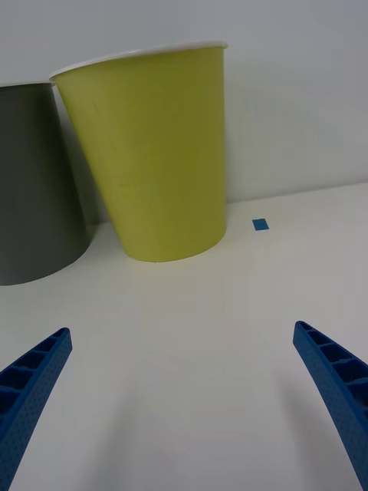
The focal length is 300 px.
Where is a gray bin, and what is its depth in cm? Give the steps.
Position in the image: (34, 183)
Edges: (44, 83), (44, 275)
Span in the image = 275 − 83 = 192 px
Real span ≈ 24.3 cm
Depth = focal length × real span / span in the image = 300 × 24.3 / 192 = 38.0 cm
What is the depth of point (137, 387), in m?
0.232
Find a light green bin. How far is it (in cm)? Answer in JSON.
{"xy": [156, 153], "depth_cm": 32.3}
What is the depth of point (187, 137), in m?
0.325
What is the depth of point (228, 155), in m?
0.507
